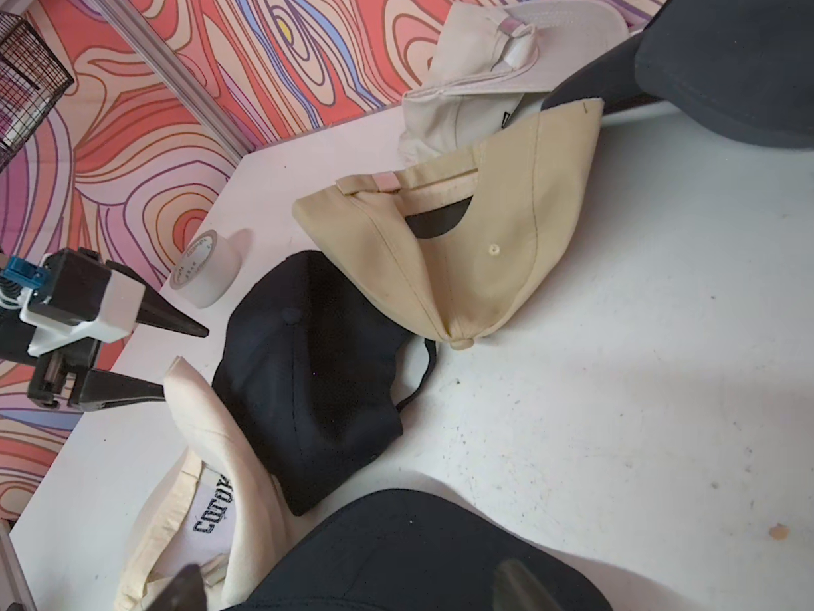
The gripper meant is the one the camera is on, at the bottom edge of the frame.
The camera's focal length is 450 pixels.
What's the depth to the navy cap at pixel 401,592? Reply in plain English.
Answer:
Along the camera's viewing axis, the navy cap at pixel 401,592 is 23.9 cm out.
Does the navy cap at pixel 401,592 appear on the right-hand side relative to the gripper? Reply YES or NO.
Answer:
YES
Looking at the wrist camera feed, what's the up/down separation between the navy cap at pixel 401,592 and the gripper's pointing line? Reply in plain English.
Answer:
Seen from the wrist camera, the navy cap at pixel 401,592 sits off the gripper axis vertically, at 13.4 cm down.
